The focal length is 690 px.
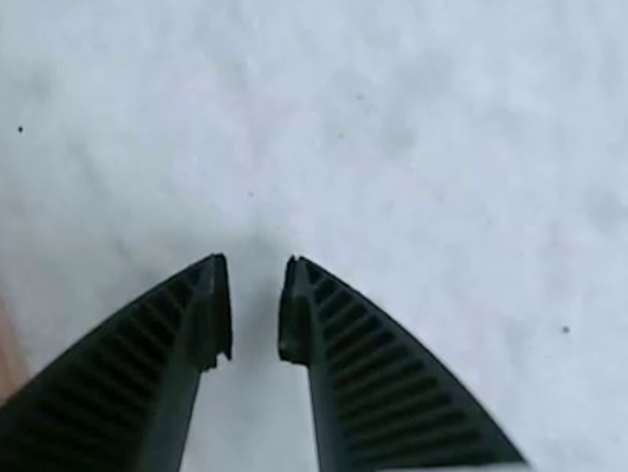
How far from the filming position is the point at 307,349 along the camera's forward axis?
11.8 centimetres

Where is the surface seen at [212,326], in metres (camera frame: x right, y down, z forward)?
(-0.018, 0.016, 0.122)

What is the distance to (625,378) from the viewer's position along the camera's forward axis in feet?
0.514

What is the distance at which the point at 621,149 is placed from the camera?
6.09 inches

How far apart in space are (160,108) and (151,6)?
0.84 inches

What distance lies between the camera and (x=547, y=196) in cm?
15.4

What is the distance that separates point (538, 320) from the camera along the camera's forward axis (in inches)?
6.03

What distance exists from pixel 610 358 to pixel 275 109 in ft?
0.297

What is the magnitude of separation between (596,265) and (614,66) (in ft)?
0.142

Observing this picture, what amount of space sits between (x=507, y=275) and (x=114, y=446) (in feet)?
0.318

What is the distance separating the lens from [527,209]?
0.154 meters

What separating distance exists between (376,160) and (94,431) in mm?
83

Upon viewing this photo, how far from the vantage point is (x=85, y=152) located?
0.472 ft

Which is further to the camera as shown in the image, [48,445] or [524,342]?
[524,342]

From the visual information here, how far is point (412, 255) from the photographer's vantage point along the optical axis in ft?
0.493

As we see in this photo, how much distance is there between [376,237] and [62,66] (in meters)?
0.076

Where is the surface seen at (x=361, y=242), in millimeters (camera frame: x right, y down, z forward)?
(10, 1, 149)

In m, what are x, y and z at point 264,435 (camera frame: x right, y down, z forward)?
(-0.011, 0.044, 0.154)

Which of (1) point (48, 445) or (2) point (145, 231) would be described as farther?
(2) point (145, 231)

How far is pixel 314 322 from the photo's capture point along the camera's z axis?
11.3 centimetres
